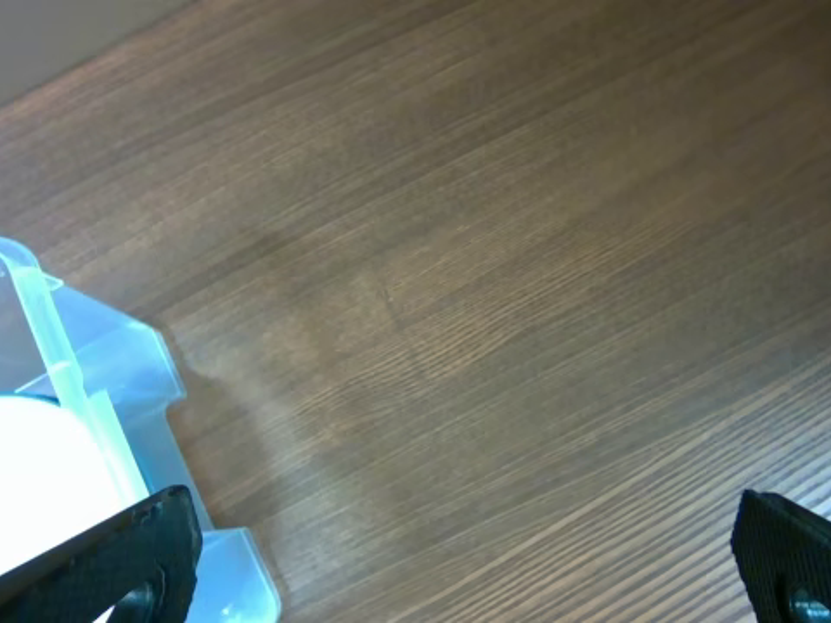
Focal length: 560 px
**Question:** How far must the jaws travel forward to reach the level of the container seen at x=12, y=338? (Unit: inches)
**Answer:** ~9.4 in

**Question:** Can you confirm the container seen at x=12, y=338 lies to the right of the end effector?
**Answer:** no

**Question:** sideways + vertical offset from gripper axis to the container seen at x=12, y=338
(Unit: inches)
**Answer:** left: 11.7 in, down: 3.6 in

